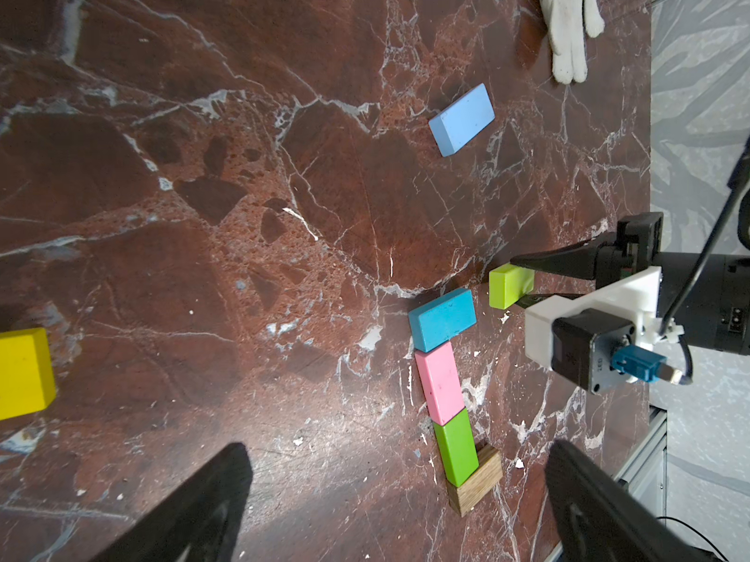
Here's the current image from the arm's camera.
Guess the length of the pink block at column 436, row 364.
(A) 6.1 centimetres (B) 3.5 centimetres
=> A
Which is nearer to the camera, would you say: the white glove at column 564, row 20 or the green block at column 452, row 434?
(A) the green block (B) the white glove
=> A
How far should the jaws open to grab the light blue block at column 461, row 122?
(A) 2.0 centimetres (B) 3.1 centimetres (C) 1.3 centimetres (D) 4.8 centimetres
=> B
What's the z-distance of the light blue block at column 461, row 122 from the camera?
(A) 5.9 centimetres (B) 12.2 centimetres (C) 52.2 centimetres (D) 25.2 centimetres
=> D
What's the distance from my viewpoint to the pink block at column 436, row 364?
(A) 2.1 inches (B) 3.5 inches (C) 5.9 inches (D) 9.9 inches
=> D
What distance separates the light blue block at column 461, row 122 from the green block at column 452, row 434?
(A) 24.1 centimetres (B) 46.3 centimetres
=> A
